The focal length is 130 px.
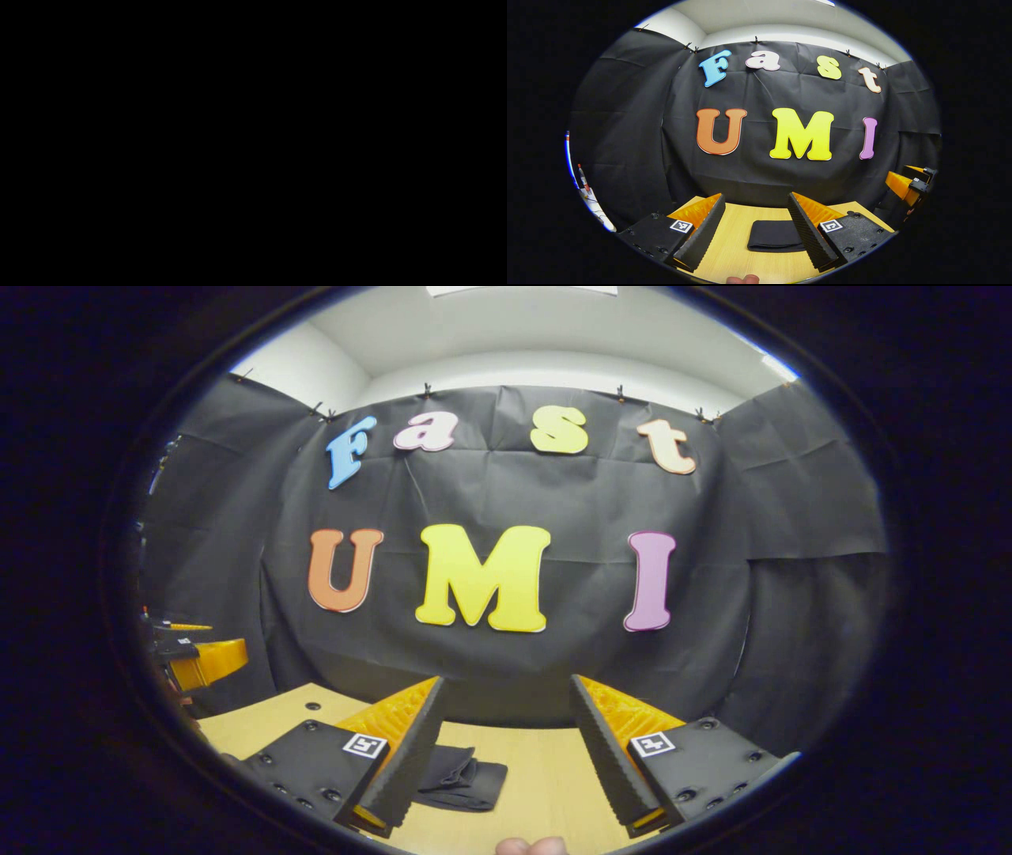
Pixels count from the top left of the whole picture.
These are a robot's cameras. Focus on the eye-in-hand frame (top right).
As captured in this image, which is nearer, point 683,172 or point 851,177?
point 851,177

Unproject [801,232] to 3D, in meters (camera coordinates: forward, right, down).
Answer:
(0.083, 0.038, 0.090)

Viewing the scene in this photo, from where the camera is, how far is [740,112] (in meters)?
0.685

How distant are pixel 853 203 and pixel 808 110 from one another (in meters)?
0.770

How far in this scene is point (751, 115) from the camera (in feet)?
2.234

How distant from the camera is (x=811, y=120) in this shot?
64.5 centimetres

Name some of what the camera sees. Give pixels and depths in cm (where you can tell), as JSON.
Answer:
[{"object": "black cloth wall", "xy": [759, 177], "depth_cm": 66.2}, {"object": "wooden table", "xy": [732, 253]}, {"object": "dark jeans", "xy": [771, 236], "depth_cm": 38.9}]

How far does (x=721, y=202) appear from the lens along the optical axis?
0.130m

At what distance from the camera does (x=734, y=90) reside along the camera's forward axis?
2.282 ft

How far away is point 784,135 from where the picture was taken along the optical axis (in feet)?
2.148

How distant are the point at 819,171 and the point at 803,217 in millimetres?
631

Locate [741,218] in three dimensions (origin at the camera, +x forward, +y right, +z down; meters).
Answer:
(0.540, -0.089, 0.428)

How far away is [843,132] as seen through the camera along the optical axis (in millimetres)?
617

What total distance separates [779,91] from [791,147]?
0.365m

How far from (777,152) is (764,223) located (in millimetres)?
410

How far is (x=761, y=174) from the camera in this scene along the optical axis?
2.172 ft

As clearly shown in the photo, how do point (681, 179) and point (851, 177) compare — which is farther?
point (681, 179)
